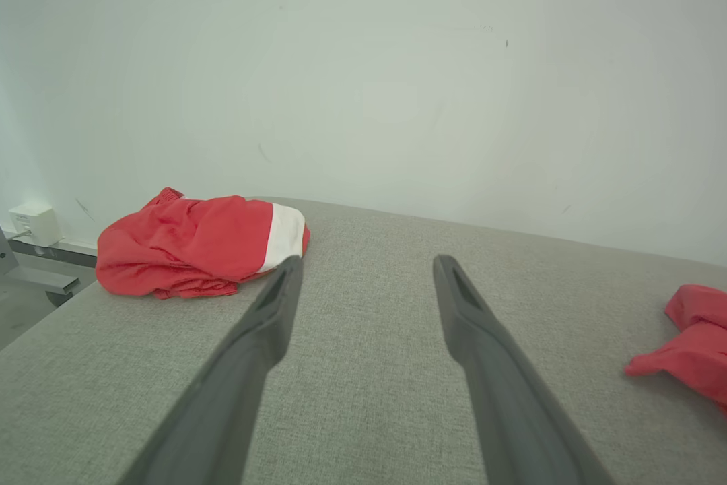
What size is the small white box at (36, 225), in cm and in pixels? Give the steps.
Actual size ≈ 9.6 cm
Edge pixels: (17, 231), (56, 219)
Apparent size = √((56 - 17)² + (231 - 219)²) = 41 px
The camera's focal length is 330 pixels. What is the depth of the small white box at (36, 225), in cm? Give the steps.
Distance = focal length · actual size / apparent size = 330 · 9.6 / 41 = 77.3 cm
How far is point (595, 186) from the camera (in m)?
0.57
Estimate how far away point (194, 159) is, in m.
0.65
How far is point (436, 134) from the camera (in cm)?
56.6
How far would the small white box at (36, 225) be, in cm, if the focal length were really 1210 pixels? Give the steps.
Distance = focal length · actual size / apparent size = 1210 · 9.6 / 41 = 283.3 cm
